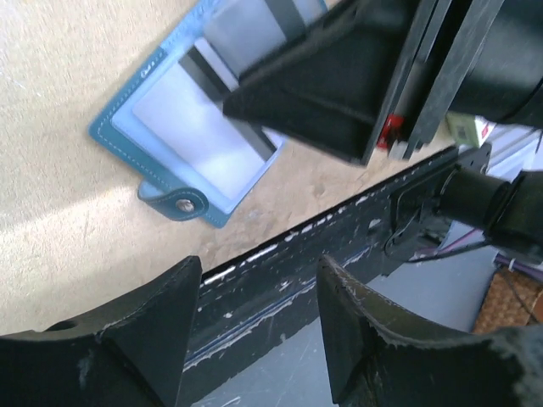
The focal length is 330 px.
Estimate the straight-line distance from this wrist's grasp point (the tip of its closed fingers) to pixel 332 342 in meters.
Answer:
0.051

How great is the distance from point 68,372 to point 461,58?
15.0cm

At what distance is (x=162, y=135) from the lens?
0.180 meters

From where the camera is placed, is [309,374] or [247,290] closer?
[247,290]

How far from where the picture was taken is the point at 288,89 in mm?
157

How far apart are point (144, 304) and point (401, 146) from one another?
4.92 inches

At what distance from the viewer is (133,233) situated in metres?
0.200

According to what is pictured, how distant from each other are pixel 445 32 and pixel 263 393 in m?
0.338

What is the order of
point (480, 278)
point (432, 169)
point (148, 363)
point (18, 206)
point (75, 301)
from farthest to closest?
point (480, 278)
point (432, 169)
point (75, 301)
point (18, 206)
point (148, 363)

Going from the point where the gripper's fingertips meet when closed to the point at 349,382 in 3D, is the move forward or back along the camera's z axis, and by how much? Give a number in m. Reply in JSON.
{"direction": "back", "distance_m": 0.062}

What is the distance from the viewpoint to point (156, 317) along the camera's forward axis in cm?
8.9

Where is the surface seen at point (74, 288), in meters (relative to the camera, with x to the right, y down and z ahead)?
(-0.117, 0.048, 0.190)

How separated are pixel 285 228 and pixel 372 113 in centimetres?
14.7

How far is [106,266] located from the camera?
0.646 feet

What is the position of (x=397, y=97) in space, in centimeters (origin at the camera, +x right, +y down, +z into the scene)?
(5.3, -4.8, 14.4)

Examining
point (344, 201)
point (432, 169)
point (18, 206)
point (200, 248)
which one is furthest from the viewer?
point (432, 169)

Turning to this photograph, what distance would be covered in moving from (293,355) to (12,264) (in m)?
0.263

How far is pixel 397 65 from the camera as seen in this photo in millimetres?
130

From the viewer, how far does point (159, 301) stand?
92 millimetres

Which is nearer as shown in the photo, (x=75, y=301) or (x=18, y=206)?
(x=18, y=206)

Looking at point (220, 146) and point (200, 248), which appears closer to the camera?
point (220, 146)

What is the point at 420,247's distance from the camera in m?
0.421

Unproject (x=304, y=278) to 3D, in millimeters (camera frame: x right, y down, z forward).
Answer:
(27, 68, 311)

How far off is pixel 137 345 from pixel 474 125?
1.276 ft

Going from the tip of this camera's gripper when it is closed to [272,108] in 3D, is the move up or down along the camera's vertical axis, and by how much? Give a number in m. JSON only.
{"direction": "up", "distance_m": 0.074}

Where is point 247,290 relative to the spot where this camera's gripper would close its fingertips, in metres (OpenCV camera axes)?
(-0.015, 0.044, 0.124)

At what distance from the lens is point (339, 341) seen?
0.324 ft
